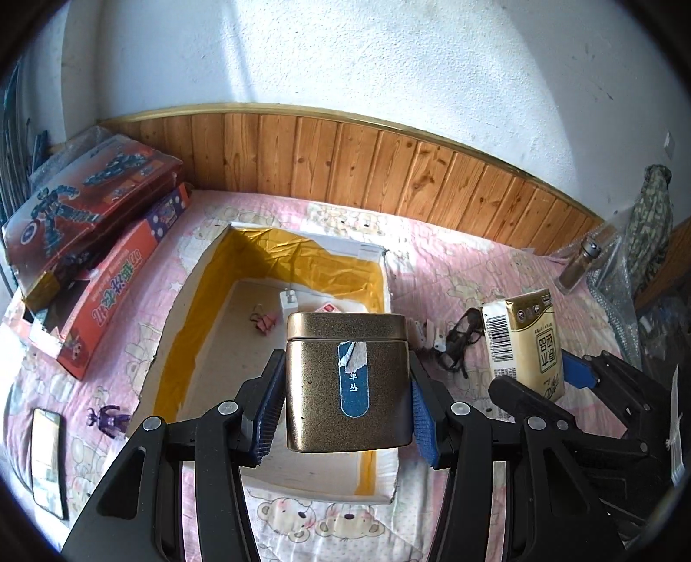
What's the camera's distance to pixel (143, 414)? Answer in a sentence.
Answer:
I'd estimate 16.8 cm.
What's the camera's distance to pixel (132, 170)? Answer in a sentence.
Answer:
I'd estimate 41.9 cm.
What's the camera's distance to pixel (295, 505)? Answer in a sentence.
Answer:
I'd estimate 21.8 cm.
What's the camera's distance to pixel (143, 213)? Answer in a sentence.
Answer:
I'd estimate 41.8 cm.
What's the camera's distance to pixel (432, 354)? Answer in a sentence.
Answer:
I'd estimate 39.7 cm.
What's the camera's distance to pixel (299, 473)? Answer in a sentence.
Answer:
I'd estimate 24.9 cm.
